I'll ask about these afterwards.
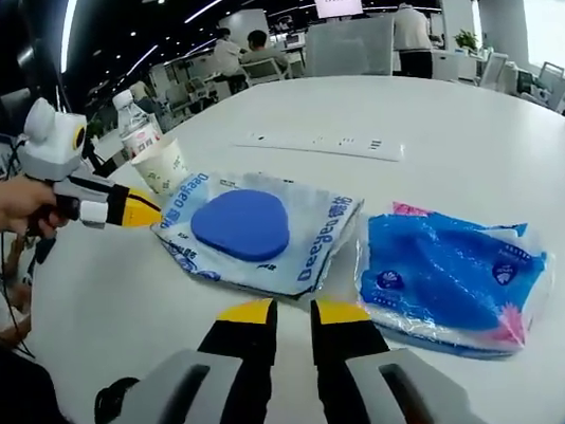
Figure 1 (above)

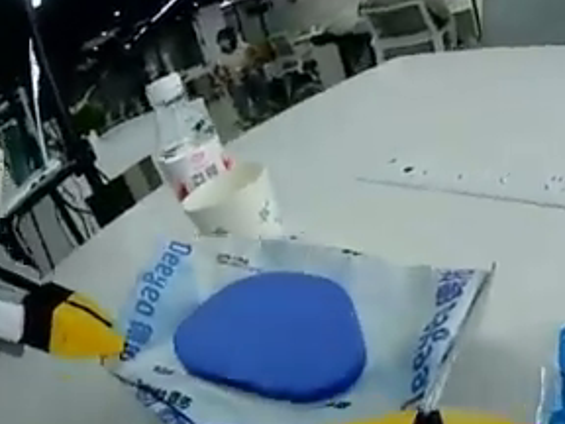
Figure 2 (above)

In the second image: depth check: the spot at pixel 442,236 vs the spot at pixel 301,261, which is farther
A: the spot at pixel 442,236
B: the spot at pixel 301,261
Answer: A: the spot at pixel 442,236
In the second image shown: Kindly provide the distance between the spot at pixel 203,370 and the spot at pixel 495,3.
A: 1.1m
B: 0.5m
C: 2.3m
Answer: A: 1.1m
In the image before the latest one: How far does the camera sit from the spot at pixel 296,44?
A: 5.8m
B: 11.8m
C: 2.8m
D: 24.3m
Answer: C: 2.8m
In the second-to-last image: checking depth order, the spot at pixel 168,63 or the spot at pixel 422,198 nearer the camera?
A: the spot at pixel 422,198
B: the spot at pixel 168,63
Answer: A: the spot at pixel 422,198
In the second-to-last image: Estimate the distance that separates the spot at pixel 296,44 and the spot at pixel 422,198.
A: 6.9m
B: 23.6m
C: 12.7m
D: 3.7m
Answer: D: 3.7m
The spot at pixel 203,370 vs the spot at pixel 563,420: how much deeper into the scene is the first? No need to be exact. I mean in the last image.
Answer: 0.1m
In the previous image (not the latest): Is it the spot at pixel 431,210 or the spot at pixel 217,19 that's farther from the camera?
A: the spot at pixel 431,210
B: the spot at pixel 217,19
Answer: B: the spot at pixel 217,19
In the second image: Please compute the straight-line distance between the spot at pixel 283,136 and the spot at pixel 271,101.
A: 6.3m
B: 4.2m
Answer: B: 4.2m
